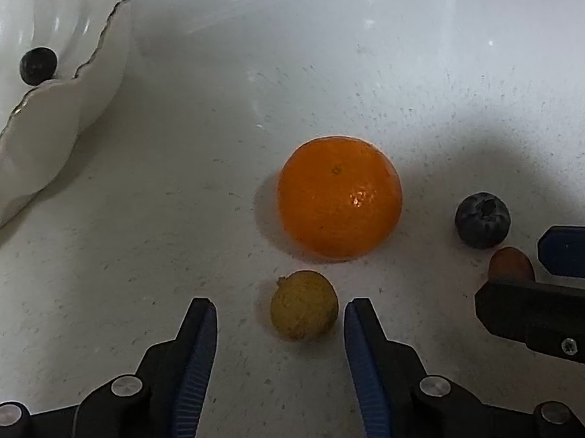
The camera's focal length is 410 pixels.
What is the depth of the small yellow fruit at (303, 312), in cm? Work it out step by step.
Real size ≈ 2.3 cm
Endpoints: (303, 270), (303, 341)
Apparent size = 341 − 270 = 71 px
Distance from the camera = focal length × real size ÷ apparent size = 410 × 2.3 ÷ 71 = 13.3 cm
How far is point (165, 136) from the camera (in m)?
0.210
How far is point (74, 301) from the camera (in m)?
0.155
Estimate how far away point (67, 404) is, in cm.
12.7
